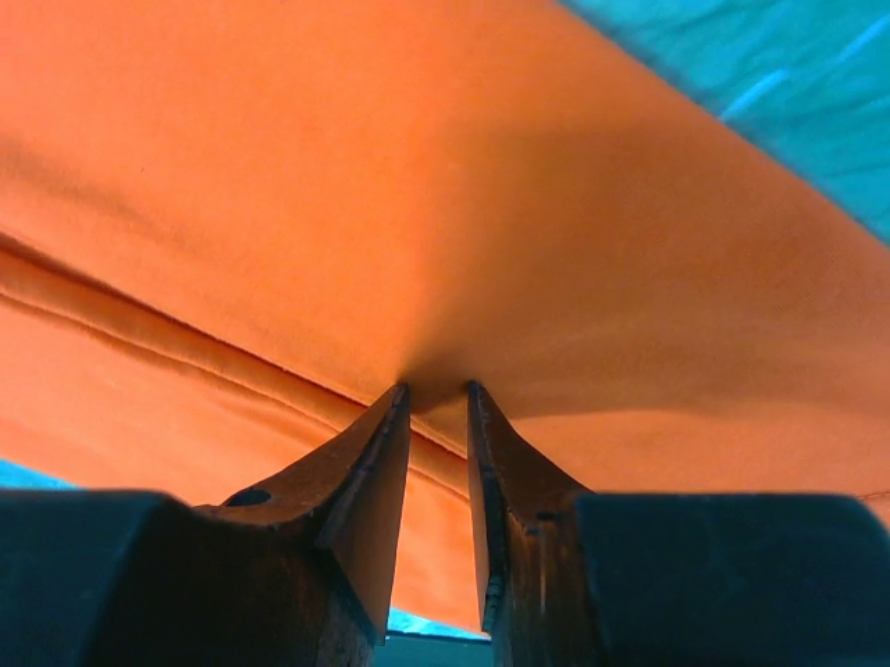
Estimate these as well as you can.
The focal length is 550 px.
Current distance from fingertips to the orange cloth at (280, 209)? No need to be exact.
Answer: 6cm
